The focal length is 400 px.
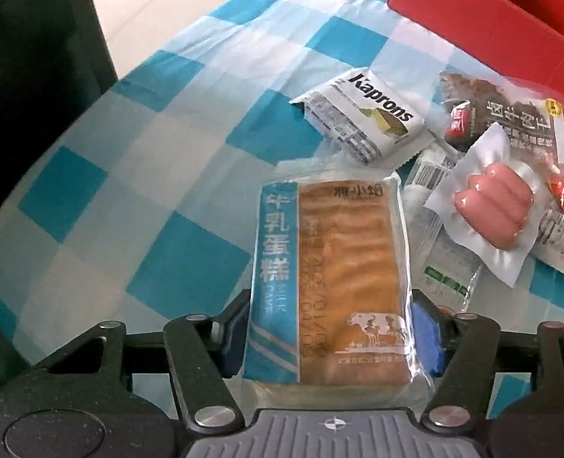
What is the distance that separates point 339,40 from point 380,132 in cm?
12.1

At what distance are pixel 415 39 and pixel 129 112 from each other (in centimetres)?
24.9

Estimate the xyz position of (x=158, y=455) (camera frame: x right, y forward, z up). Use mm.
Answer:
(-20, 52, -35)

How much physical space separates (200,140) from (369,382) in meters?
0.190

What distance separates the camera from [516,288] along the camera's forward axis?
0.221m

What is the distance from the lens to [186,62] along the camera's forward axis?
0.288 m

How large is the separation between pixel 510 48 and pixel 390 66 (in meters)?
0.109

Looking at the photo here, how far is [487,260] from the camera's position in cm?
19.5

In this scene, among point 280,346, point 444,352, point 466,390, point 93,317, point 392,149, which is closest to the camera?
point 466,390

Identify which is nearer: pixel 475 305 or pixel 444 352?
pixel 444 352

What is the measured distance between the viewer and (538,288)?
0.220 metres

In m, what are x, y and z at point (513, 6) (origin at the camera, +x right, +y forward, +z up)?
(0.180, 0.241, 0.178)

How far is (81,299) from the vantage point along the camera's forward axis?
21.2 cm

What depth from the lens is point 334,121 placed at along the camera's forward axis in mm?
242

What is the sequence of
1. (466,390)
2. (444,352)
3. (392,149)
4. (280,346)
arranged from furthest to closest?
1. (392,149)
2. (280,346)
3. (444,352)
4. (466,390)

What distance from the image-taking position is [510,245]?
0.654ft

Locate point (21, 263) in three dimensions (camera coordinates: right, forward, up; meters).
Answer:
(-0.171, 0.219, -0.025)

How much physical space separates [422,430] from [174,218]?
0.202 m

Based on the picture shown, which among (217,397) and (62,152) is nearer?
(217,397)

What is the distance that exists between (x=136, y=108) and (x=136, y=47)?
538 mm

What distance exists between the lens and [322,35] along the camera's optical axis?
306 mm

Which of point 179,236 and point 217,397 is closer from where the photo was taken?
point 217,397

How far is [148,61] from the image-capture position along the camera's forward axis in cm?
29.0
